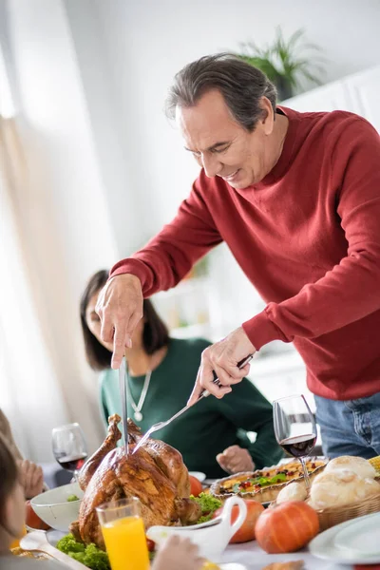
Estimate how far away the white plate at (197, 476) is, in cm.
173.3
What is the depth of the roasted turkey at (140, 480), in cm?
123.8
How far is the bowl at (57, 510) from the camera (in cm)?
147.2
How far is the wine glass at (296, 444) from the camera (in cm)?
129.7
